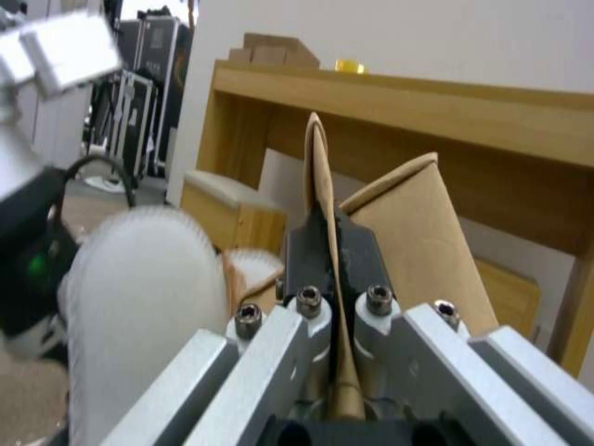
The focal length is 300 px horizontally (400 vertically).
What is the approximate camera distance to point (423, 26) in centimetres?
122.2

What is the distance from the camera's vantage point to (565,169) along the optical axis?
70.2 cm

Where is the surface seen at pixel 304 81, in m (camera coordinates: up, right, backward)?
(0.355, 0.020, -1.007)

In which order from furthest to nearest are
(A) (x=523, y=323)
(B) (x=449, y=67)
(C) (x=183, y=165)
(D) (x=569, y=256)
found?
(C) (x=183, y=165) → (B) (x=449, y=67) → (D) (x=569, y=256) → (A) (x=523, y=323)

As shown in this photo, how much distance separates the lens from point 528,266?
0.99 metres

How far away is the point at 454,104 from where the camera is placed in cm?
72.5

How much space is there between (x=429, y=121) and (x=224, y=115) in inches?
36.12

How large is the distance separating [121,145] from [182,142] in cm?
68.7

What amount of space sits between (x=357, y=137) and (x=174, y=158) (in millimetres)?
1572

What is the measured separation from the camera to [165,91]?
305.9cm

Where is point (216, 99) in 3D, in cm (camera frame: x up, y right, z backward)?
(40.7, -35.5, -132.1)

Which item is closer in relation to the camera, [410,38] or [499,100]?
[499,100]

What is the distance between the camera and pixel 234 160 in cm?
146.4

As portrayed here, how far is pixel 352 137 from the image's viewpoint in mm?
1257

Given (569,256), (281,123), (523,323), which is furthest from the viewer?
(281,123)

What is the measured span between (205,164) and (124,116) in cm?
160.0

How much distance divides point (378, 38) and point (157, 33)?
2.81 m

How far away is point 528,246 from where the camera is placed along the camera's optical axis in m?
1.00

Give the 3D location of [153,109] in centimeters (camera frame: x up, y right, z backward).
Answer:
(80.6, -135.8, -283.3)

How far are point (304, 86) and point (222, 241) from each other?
0.47m

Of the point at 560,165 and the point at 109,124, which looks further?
the point at 109,124

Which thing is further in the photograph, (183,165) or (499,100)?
(183,165)

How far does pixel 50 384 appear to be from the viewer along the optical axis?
720 mm
